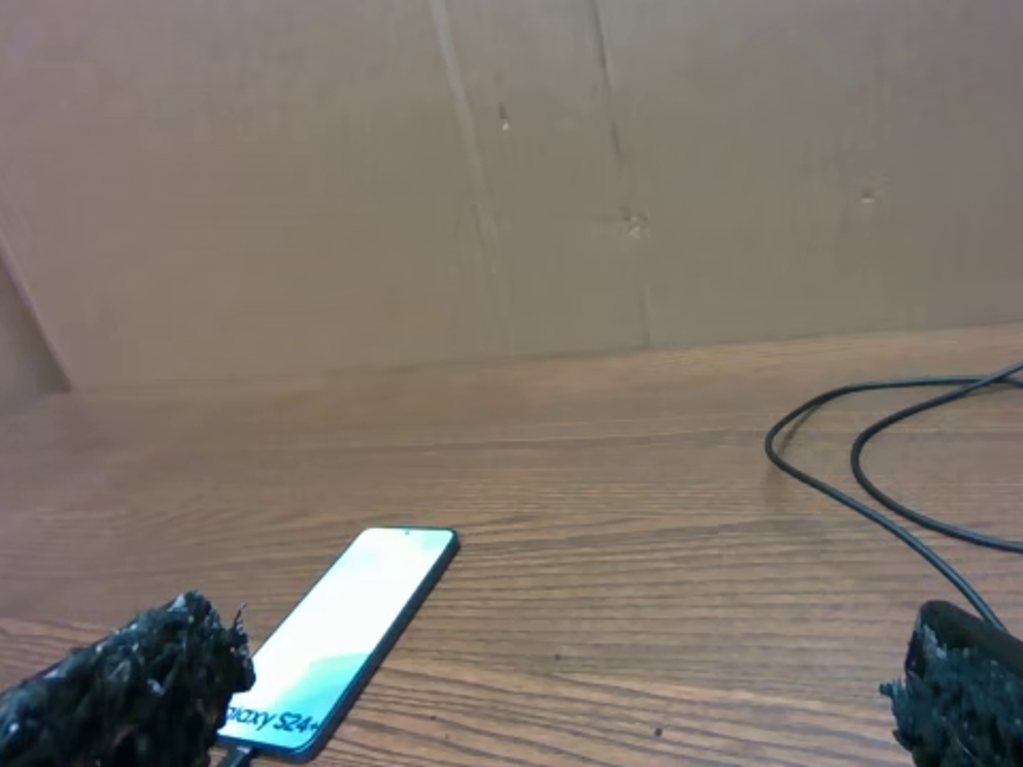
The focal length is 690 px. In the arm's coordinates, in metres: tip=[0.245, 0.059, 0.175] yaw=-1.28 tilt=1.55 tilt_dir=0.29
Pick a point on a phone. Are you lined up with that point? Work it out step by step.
Phone: pixel (318, 659)
Spot straight below the gripper: below the image
Offset right in the image ≈ -0.175 m
Offset up in the image ≈ 0.189 m
Image right, in the arm's axes = (cos(yaw), sin(yaw)) = (cos(-1.28), sin(-1.28)) = (0.287, -0.958)
Image up, in the arm's axes = (-sin(yaw), cos(yaw)) = (0.958, 0.287)
Move = offset right * image right + offset up * image up = -0.175 * (0.287, -0.958) + 0.189 * (0.958, 0.287) = (0.131, 0.222) m
Goal = tip + move = (0.245, 0.059) + (0.131, 0.222) = (0.376, 0.281) m
Length of the move = sqrt(0.131^2 + 0.222^2) = 0.258 m
Lined up (within 0.02 m)? 0.258 >= 0.02, so no
